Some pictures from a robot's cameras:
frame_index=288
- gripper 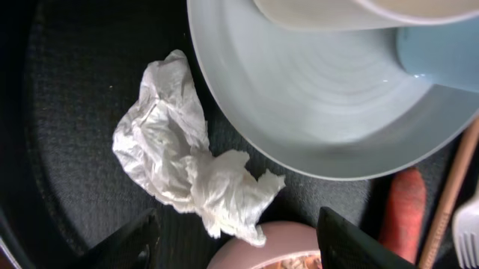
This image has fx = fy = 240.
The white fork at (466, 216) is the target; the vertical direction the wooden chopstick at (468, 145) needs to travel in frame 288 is down.
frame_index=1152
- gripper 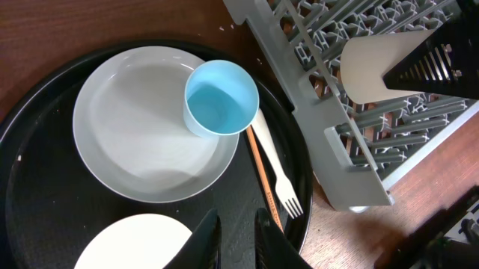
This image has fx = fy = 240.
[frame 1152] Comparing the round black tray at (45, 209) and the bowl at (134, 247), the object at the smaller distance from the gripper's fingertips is the bowl.
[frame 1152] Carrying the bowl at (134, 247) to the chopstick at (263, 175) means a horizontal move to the right in the frame.
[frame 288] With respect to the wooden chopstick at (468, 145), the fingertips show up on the left side of the frame.
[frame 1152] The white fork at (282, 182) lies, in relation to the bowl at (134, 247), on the right side of it in the image.
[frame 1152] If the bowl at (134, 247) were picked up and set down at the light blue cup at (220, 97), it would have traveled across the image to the right.
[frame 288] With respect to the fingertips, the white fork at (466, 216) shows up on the right side of the frame.
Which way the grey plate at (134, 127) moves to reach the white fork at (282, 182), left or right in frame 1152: right.
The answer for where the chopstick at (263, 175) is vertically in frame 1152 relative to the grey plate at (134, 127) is down.
